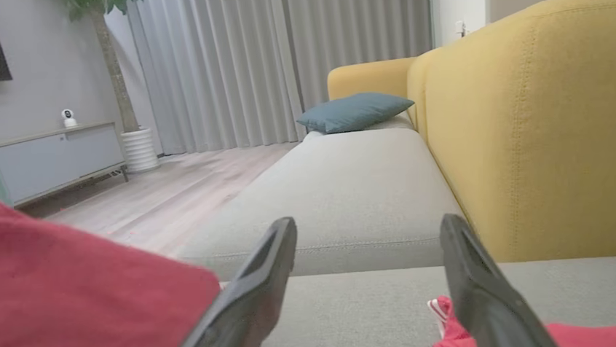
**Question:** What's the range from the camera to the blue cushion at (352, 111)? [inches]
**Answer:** 67.8

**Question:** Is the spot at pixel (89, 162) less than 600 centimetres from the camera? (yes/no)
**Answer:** Yes

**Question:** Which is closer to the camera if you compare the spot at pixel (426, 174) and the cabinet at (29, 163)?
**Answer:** spot at pixel (426, 174)

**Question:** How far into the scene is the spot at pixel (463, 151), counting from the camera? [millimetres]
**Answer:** 704

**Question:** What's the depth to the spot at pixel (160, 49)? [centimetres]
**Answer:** 402.5

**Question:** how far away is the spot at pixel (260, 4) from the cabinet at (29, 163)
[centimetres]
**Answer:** 238.8

